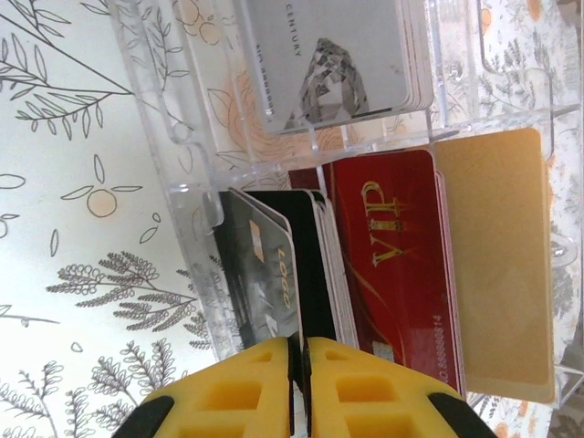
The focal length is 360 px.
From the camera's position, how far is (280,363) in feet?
0.246

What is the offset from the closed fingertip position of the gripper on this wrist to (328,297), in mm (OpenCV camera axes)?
(9, -12, 13)

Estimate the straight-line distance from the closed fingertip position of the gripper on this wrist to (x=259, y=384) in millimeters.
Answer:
26

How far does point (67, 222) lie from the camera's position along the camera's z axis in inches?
4.48

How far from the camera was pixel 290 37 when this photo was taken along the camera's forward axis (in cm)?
10.8

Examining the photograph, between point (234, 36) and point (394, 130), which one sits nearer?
point (234, 36)

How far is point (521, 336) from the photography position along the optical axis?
0.369 ft

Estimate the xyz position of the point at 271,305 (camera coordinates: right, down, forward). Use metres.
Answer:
(-0.007, 0.026, 0.106)

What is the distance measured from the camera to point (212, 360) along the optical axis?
0.148m

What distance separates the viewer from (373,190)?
0.372 ft

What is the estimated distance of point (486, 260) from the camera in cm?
10.8

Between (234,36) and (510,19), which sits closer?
(234,36)

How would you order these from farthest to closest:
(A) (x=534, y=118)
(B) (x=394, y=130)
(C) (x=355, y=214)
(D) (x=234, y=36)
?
1. (A) (x=534, y=118)
2. (B) (x=394, y=130)
3. (D) (x=234, y=36)
4. (C) (x=355, y=214)

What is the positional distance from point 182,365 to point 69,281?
0.176 ft

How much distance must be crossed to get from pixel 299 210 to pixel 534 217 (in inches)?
2.67

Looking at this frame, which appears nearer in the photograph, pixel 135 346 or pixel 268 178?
pixel 135 346

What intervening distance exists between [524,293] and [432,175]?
4.7cm

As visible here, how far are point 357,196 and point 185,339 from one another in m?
0.088

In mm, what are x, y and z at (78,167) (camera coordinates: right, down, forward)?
(-70, -17, 115)

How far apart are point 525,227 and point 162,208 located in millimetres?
120

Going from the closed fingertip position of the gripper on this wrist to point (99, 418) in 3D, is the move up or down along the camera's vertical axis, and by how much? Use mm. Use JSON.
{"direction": "down", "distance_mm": 35}

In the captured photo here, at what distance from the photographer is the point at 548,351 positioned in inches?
4.42

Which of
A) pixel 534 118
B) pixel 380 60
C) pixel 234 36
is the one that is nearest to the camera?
pixel 380 60

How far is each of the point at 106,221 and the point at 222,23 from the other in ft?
0.287

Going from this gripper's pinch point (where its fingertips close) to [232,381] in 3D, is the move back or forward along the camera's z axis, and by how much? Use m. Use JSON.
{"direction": "back", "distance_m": 0.023}

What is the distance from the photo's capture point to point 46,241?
0.364 ft

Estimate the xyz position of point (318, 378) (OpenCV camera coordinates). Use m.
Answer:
(0.005, 0.031, 0.069)
